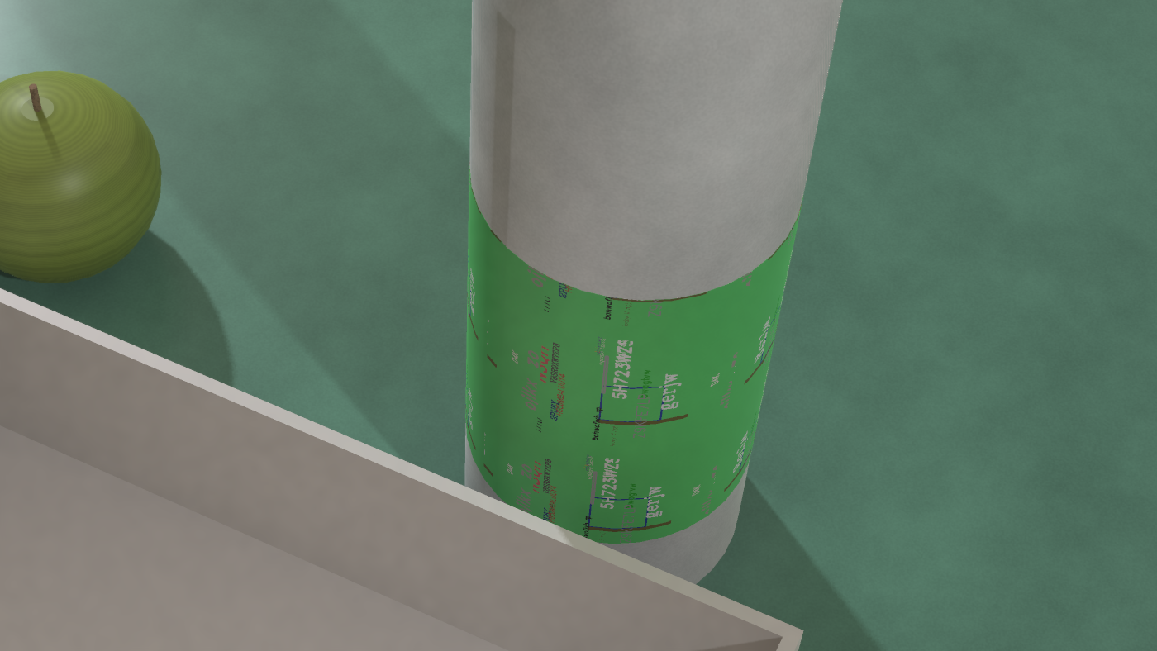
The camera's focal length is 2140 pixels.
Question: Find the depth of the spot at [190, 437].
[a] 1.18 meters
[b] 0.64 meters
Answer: b

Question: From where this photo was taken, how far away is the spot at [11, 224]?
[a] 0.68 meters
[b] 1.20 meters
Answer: a

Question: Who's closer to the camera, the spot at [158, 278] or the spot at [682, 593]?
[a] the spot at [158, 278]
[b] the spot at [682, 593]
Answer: b

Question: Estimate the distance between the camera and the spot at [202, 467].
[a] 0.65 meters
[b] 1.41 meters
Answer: a

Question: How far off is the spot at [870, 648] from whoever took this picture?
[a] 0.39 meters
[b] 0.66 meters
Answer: b

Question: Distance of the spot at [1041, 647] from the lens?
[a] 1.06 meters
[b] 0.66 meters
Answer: b

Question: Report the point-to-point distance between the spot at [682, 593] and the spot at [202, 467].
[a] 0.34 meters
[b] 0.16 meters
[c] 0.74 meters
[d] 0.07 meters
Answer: b

